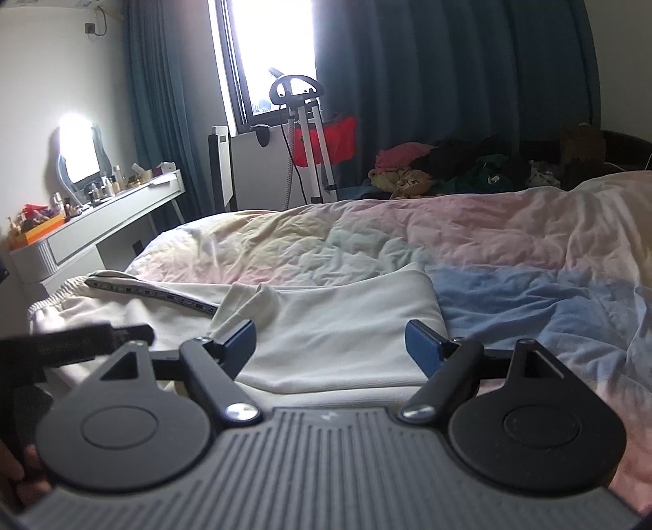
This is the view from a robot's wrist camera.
| the point at (223,273) distance to camera | 2 feet |
| pixel of the white dressing table | (106,216) |
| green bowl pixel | Green bowl not visible |
| camera proximity the point at (508,120) vs the point at (353,286) | The point at (353,286) |
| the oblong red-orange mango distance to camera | Can't see any oblong red-orange mango |
